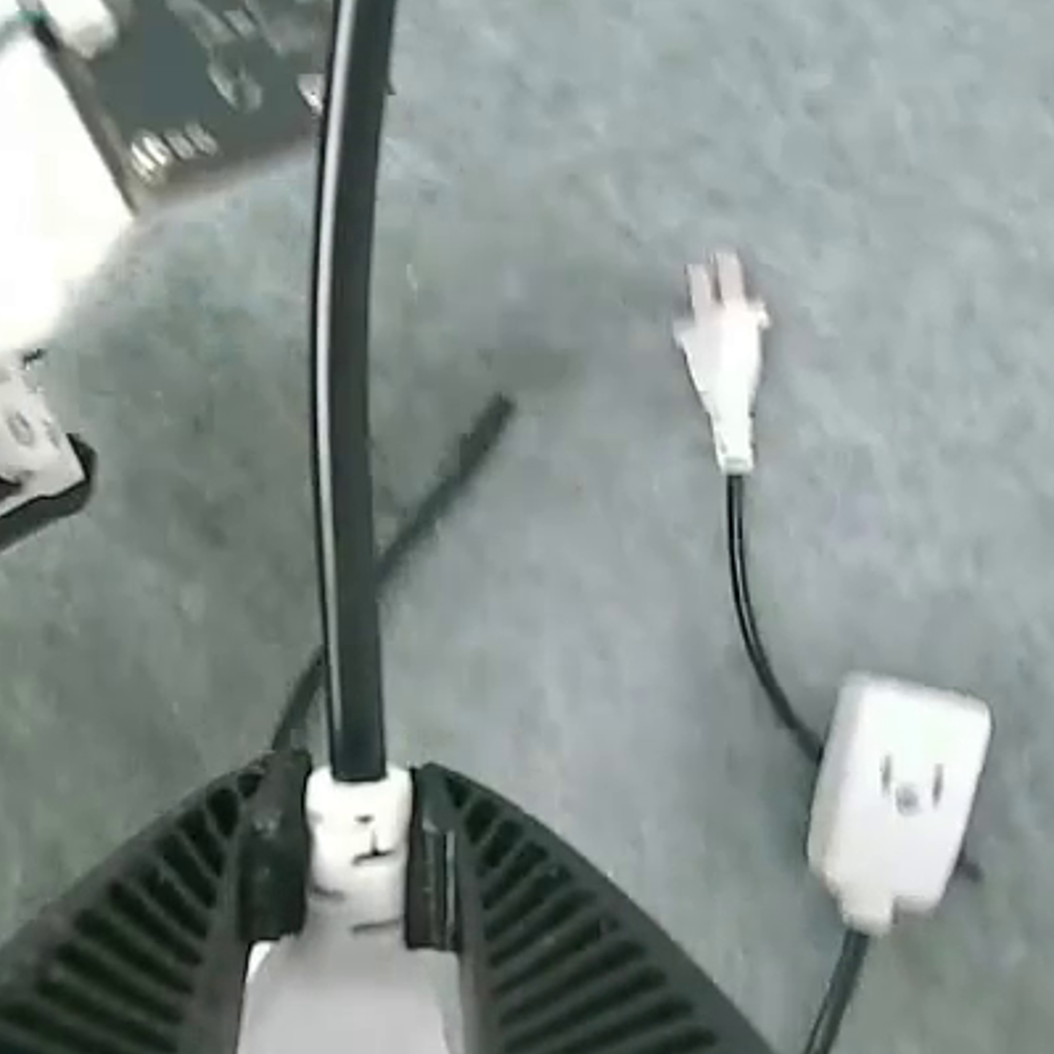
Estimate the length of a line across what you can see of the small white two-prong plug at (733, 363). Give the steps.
True span ≈ 1.9 cm
Edges: (685, 358), (761, 366)
Apparent span = √((761 - 685)² + (366 - 358)²) = 76 px
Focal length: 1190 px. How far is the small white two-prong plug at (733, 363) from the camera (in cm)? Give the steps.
Distance = focal length · true span / apparent span = 1190 · 1.9 / 76 = 29.8 cm
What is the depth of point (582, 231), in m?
0.311
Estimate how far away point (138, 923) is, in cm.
10.0
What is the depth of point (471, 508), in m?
0.297
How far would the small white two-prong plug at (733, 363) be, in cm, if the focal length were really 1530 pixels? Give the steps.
Distance = focal length · true span / apparent span = 1530 · 1.9 / 76 = 38.2 cm
